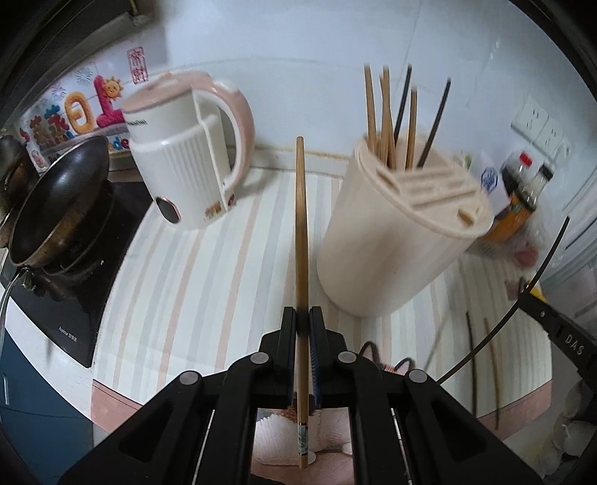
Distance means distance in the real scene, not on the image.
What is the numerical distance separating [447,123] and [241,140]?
363 millimetres

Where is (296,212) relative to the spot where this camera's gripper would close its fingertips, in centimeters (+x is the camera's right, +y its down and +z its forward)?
(-0.2, -6.0, 1.1)

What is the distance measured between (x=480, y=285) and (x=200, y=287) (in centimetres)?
51.0

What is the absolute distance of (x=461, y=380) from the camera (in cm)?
26.1

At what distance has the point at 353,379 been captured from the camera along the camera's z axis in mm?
68

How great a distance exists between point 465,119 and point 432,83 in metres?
0.101

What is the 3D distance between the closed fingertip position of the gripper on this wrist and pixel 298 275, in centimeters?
2.2

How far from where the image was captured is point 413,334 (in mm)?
301

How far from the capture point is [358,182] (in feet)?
0.573

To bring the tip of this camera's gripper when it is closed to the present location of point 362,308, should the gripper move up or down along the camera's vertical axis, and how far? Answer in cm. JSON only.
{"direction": "down", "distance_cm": 3.6}

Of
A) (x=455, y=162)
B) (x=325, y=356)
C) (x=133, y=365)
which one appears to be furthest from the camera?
(x=133, y=365)

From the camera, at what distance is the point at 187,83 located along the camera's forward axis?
0.637 feet

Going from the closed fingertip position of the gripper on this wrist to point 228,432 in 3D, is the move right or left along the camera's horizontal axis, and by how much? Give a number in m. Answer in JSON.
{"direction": "left", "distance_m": 0.018}

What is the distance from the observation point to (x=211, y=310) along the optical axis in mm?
297

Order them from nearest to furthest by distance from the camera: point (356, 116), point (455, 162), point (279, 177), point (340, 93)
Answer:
point (455, 162), point (340, 93), point (356, 116), point (279, 177)

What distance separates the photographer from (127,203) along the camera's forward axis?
14.93 inches

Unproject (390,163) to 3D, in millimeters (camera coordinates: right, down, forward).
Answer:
(88, -88, 200)

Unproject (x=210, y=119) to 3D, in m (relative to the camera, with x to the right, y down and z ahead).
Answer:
(-0.115, -0.170, 0.239)

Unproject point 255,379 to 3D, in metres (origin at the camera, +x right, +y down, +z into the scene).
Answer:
(-0.016, 0.044, 0.070)

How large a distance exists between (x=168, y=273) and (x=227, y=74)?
34.4 cm

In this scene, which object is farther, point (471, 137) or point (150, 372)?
point (471, 137)

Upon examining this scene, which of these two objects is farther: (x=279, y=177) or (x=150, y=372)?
(x=279, y=177)

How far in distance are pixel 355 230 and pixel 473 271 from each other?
351 millimetres

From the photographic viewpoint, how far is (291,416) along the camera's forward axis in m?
0.234

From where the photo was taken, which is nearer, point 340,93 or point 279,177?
point 340,93

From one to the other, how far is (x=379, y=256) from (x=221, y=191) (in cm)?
26.5

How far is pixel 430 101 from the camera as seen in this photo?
281 millimetres
